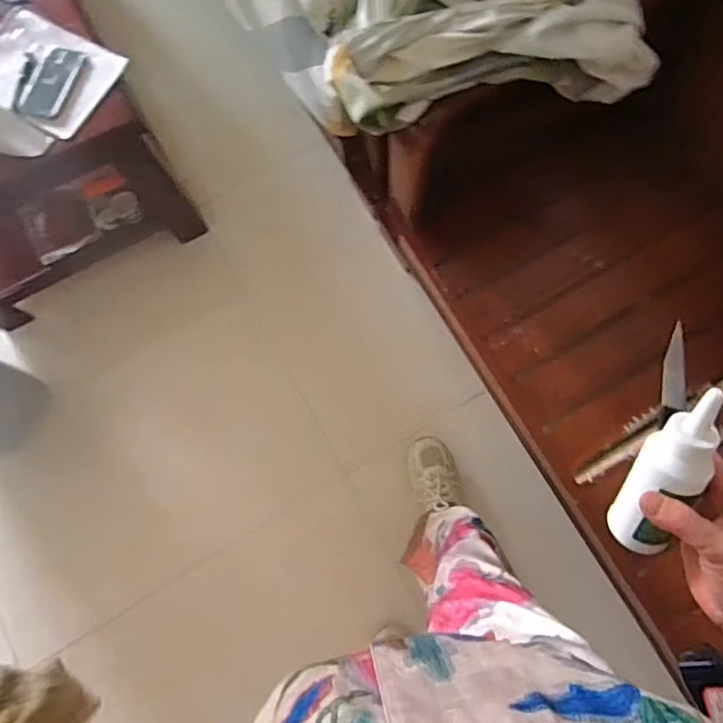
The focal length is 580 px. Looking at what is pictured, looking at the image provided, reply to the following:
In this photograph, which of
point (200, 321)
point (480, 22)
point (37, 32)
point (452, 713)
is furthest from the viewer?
point (200, 321)

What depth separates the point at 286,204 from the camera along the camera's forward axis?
1.567m

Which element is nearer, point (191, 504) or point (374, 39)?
point (374, 39)

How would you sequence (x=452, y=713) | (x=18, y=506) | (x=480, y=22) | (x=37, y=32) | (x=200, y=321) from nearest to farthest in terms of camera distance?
(x=452, y=713) → (x=480, y=22) → (x=37, y=32) → (x=18, y=506) → (x=200, y=321)

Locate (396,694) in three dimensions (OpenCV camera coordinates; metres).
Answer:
(0.020, 0.174, 0.317)

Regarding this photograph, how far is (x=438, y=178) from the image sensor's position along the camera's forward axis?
1284 millimetres

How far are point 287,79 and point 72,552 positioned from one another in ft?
3.892

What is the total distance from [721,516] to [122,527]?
1301mm

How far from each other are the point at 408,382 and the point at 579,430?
0.501 metres

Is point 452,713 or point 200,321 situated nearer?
point 452,713

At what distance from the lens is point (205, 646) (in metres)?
1.379

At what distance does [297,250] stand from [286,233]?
5.5 centimetres

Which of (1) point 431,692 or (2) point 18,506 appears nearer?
(1) point 431,692

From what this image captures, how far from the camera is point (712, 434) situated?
38.3 centimetres

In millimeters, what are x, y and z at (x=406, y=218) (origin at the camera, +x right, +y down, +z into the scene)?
(108, -336, 1335)

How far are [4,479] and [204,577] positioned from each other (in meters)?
0.481

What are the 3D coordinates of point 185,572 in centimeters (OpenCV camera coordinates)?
(-39.9, 48.0, 141.0)

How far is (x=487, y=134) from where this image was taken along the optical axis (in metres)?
1.250

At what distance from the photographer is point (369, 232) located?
156.8 centimetres

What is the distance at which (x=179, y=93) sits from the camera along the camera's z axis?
5.419 ft

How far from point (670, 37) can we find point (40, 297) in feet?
5.224

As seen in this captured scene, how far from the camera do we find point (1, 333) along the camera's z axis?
1483mm

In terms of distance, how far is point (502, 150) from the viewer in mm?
1269
